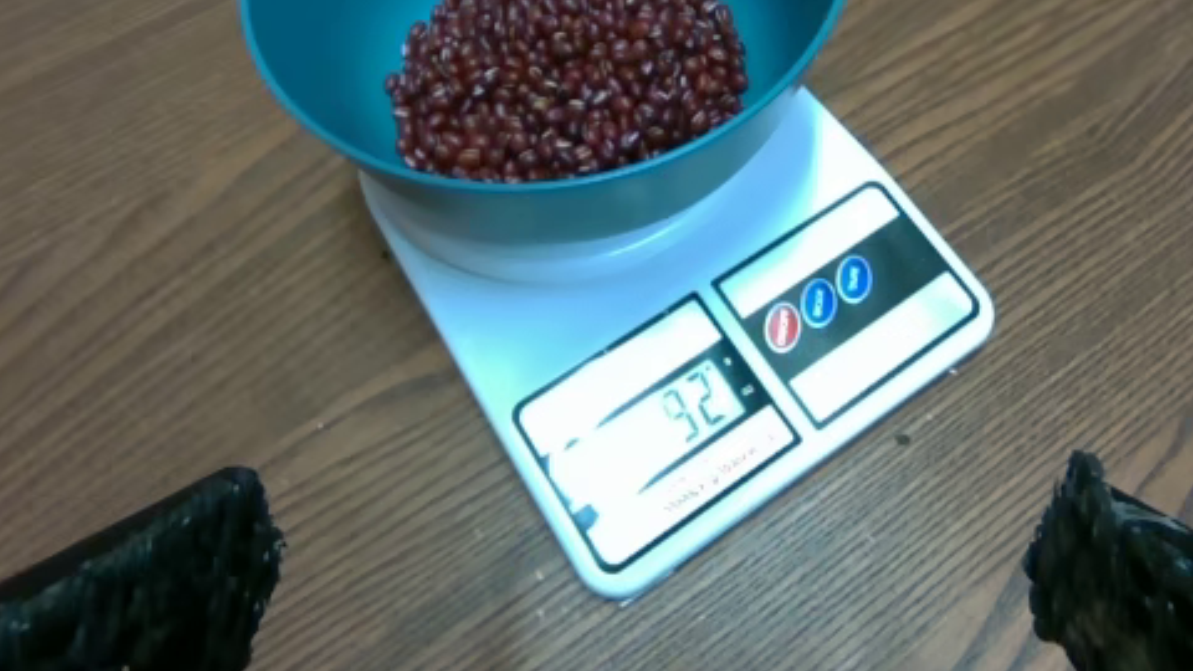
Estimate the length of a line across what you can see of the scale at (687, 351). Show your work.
Physical span ≈ 15.1 cm
Opposite edges: (477, 398), (875, 163)
Span in pixels = √((875 - 477)² + (398 - 163)²) = 462 px
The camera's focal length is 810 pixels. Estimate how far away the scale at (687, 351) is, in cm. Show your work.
Depth = focal length · physical span / span in pixels = 810 · 15.1 / 462 = 26.5 cm
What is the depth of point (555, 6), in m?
0.272
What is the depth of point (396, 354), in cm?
27.3
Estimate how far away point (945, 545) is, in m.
0.238
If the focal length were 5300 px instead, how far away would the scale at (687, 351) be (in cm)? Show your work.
Depth = focal length · physical span / span in pixels = 5300 · 15.1 / 462 = 173.2 cm
